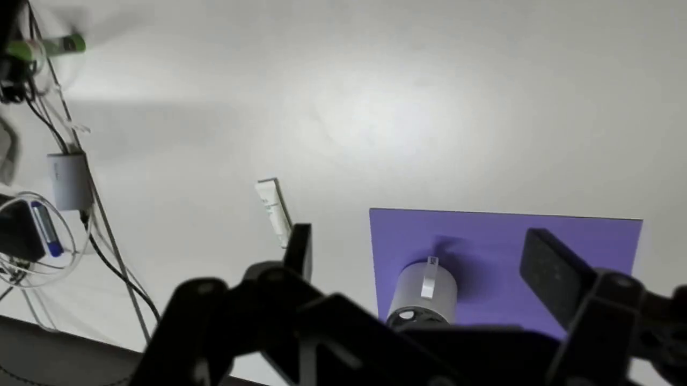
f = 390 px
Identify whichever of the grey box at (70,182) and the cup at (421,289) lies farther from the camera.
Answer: the grey box
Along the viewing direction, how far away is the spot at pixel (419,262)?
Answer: 22.3 in
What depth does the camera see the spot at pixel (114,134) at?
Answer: 23.9 in
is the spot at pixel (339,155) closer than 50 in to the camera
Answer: yes
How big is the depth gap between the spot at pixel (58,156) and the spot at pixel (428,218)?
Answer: 3.5 in
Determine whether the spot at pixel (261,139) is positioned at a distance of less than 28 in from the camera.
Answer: yes
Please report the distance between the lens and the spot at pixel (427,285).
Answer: 19.1 in
